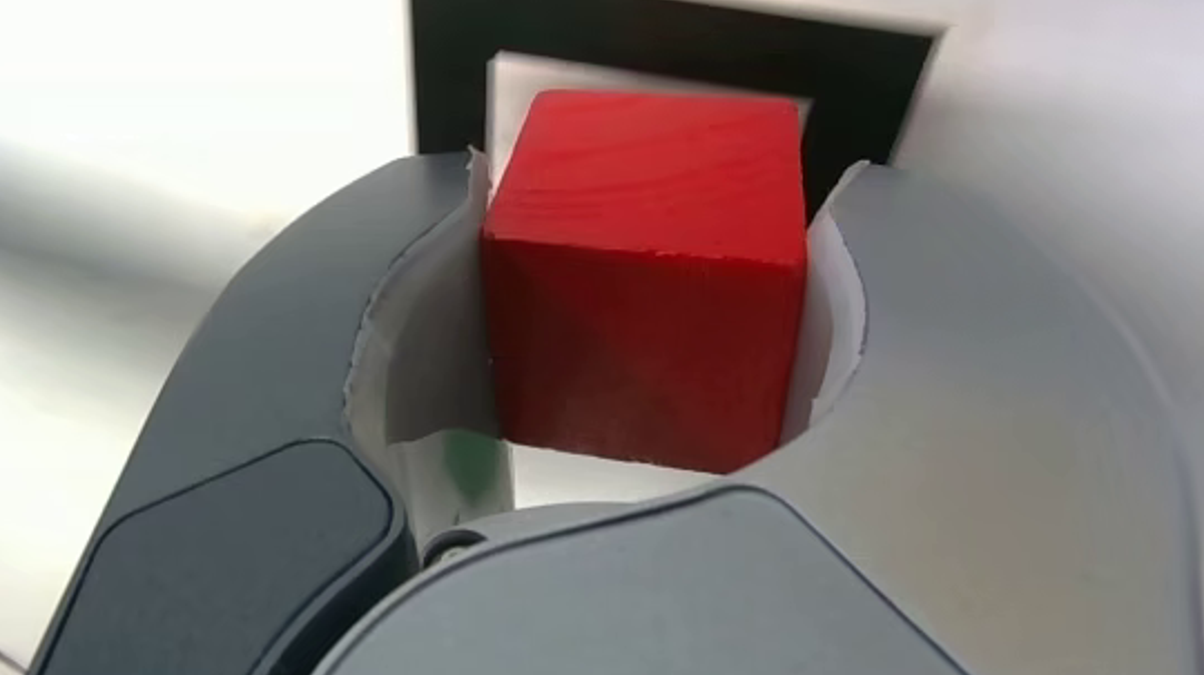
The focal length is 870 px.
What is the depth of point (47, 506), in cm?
38.3
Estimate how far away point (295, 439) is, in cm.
7.6
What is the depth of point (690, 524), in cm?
6.0
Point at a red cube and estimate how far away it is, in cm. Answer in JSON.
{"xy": [645, 235], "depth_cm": 10.7}
